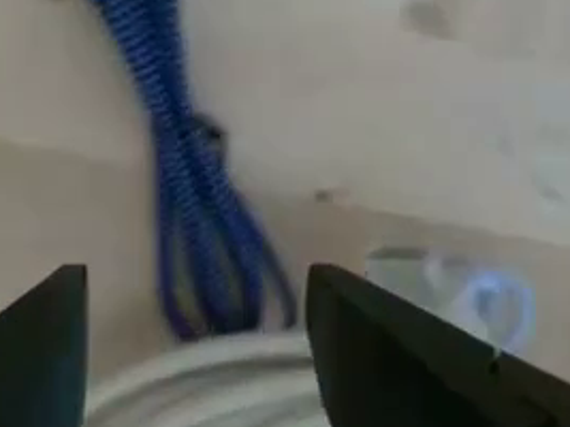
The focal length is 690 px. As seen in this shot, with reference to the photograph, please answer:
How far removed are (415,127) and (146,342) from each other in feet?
0.300

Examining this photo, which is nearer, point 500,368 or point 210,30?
point 500,368

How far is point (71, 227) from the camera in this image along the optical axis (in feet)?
0.560

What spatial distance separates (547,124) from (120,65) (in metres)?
0.114

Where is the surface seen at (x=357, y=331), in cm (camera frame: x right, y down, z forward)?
(0.8, 1.5, 9.1)

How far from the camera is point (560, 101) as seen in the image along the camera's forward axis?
19.7 cm

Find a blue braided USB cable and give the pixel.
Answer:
[159,97]

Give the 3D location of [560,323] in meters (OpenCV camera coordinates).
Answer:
(0.078, 0.032, 0.226)

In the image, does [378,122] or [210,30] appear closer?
[210,30]

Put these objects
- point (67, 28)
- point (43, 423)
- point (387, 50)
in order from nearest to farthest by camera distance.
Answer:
point (43, 423), point (67, 28), point (387, 50)

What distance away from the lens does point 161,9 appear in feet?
0.494

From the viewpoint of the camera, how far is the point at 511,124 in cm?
19.6

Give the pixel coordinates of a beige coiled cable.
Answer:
(178, 396)

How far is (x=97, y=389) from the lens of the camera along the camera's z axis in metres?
0.182

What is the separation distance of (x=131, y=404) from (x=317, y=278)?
0.099 meters

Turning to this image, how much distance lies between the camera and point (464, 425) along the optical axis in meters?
0.071

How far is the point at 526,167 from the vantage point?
202 millimetres

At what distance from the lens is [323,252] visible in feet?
0.638

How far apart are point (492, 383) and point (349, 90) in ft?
0.377
